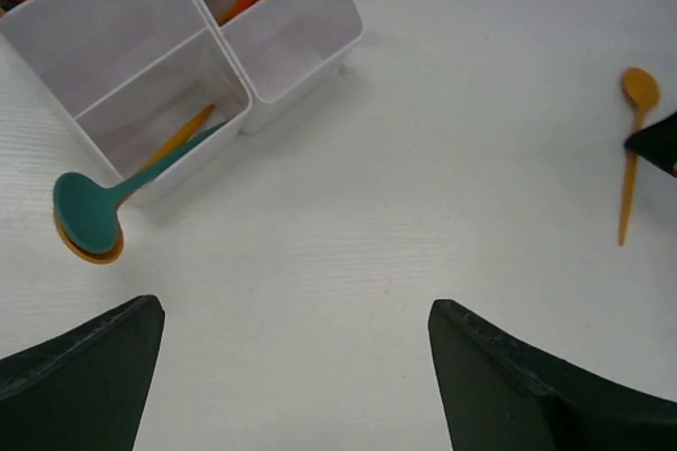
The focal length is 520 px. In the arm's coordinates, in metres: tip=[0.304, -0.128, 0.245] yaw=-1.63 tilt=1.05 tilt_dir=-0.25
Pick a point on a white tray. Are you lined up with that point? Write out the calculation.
White tray: pixel (294, 44)
Where the gripper would land if it went straight down: (210, 315)
Error right in the picture ≈ 0.057 m
Error up in the picture ≈ 0.206 m
Picture right, in the arm's axes = (cos(yaw), sin(yaw)) = (cos(-1.63), sin(-1.63)) = (-0.059, -0.998)
Picture up, in the arm's axes = (-sin(yaw), cos(yaw)) = (0.998, -0.059)
Move = error right × picture right + error up × picture up = 0.057 × (-0.059, -0.998) + 0.206 × (0.998, -0.059) = (0.202, -0.069) m
New position = tip + move = (0.304, -0.128) + (0.202, -0.069) = (0.506, -0.197) m
Length of the move = √(0.202² + (-0.069)²) = 0.213 m
Lined up (within 0.02 m)? 0.213 ≥ 0.02, so no
